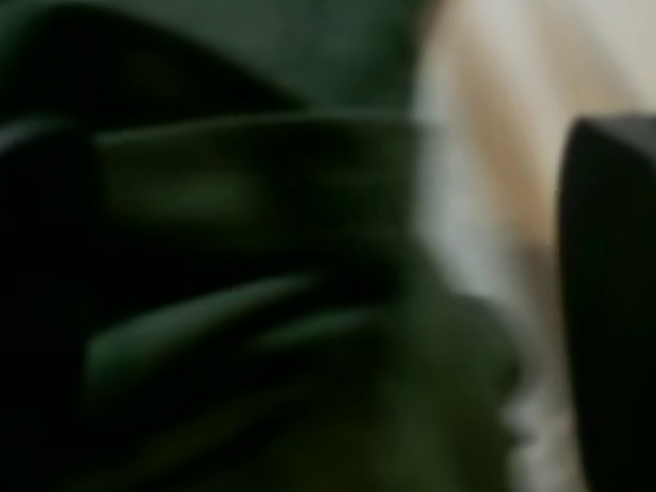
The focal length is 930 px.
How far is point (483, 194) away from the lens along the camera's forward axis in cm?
28.8

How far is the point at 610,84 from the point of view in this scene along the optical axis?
34.3 centimetres

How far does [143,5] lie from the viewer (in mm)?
212

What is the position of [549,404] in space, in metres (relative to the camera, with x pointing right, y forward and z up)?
(0.067, 0.275, -0.048)

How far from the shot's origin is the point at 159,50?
203mm

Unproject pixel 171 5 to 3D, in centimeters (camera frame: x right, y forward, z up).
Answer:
(-3.6, 21.7, 5.5)

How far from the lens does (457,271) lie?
0.272 metres

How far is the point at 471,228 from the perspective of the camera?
0.281 meters

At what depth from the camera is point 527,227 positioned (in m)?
0.294

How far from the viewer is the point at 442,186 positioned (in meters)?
0.280

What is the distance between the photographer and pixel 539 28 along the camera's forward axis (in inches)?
13.05
